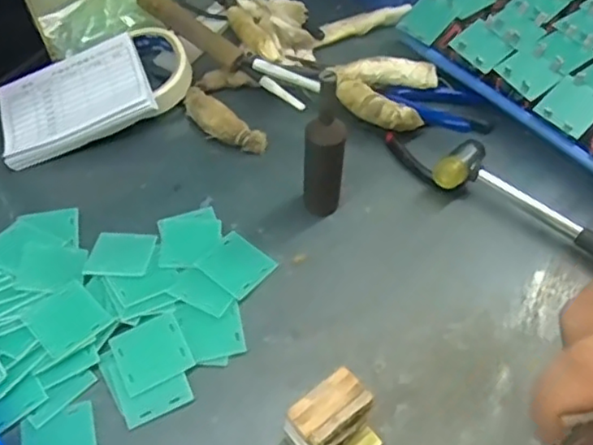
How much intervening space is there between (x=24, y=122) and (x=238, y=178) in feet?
0.63

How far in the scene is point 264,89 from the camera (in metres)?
0.58

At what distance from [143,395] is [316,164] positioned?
0.21 m

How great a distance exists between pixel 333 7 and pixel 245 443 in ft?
1.52

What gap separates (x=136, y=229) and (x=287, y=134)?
0.508ft

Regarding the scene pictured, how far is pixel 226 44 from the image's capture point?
1.920 ft

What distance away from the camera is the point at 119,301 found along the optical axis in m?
0.46

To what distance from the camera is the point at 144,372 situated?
0.44 meters

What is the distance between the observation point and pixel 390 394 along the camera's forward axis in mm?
439

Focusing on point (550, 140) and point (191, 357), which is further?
point (550, 140)

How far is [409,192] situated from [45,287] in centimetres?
29.4

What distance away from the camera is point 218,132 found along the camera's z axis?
55.4 cm

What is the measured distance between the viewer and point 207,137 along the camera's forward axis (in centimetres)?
56.4

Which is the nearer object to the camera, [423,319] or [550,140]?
[423,319]

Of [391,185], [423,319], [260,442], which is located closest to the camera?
[260,442]

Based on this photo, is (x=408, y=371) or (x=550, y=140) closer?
(x=408, y=371)

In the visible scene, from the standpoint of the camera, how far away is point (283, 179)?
54.7 cm

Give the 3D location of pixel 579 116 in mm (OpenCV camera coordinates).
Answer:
(243, -91, 539)

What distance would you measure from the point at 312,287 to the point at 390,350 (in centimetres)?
7.6

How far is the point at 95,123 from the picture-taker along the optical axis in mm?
545

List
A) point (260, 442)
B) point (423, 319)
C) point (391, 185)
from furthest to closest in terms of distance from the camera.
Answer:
1. point (391, 185)
2. point (423, 319)
3. point (260, 442)

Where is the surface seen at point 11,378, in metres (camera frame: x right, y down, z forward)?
(-0.187, 0.102, 0.426)

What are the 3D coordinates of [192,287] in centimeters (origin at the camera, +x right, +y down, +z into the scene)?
(-7.7, 4.8, 47.3)
